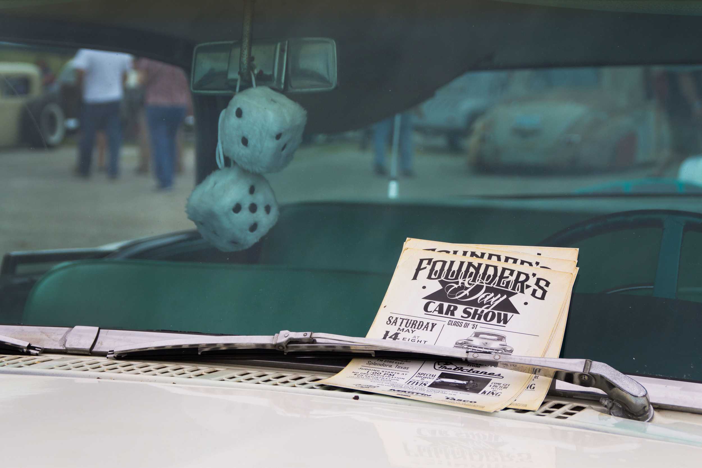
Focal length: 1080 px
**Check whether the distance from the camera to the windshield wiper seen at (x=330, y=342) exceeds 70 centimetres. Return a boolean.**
true

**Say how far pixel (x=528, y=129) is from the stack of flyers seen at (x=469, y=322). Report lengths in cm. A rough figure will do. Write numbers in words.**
thirty-nine centimetres

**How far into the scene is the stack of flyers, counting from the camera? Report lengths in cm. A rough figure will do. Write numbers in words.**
one hundred twenty-nine centimetres

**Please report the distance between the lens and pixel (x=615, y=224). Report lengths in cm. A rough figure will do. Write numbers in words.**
one hundred forty-one centimetres

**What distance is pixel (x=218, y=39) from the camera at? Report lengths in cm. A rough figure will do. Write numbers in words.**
one hundred forty-eight centimetres

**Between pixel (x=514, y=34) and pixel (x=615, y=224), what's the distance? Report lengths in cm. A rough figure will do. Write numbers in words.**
thirty centimetres

